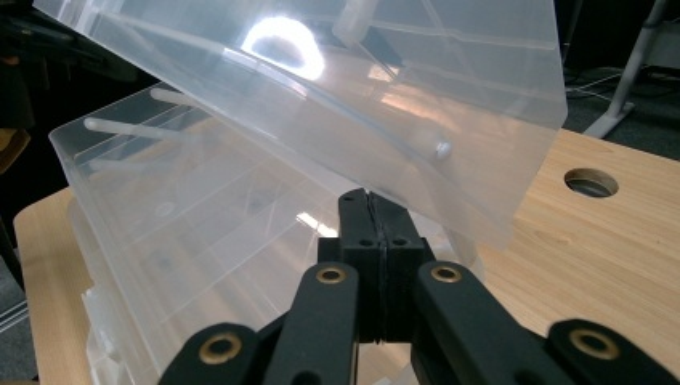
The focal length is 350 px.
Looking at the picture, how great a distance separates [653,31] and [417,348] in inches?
66.89

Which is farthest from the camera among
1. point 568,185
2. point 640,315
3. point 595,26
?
point 595,26

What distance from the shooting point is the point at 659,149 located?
130.5cm

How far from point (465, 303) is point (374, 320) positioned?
0.026m

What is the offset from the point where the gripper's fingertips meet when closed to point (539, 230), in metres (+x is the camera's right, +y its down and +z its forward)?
(0.186, 0.030, 0.225)

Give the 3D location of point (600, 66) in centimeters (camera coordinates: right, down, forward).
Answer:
(131.4, -63.4, 173.9)

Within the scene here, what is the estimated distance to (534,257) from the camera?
0.316 m

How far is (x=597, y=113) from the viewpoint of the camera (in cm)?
151.6

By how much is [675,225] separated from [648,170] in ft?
0.262

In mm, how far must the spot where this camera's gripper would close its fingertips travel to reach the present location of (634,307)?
285

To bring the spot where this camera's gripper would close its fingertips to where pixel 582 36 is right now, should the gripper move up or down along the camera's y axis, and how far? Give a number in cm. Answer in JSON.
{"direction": "up", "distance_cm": 78.3}

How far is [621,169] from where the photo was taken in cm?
38.1

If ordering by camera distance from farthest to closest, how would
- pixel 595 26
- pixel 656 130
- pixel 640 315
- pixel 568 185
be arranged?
pixel 595 26 → pixel 656 130 → pixel 568 185 → pixel 640 315

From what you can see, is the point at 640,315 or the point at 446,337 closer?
the point at 446,337

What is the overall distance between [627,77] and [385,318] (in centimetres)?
175.7

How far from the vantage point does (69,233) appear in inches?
17.47

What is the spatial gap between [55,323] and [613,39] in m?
2.213

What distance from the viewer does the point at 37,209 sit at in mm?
493

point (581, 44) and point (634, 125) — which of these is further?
point (581, 44)

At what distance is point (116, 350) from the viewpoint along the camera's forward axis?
201 mm

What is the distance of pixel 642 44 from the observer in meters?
1.263

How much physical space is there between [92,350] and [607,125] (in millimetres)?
1765

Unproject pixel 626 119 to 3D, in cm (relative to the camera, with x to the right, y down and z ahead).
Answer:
(121.3, -30.9, 146.2)

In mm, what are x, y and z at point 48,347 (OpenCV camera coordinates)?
(-272, 145, 325)

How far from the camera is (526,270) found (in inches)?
12.12

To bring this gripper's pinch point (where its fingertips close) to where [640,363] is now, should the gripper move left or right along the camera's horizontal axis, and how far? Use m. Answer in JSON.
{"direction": "right", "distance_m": 0.034}

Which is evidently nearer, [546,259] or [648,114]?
[546,259]
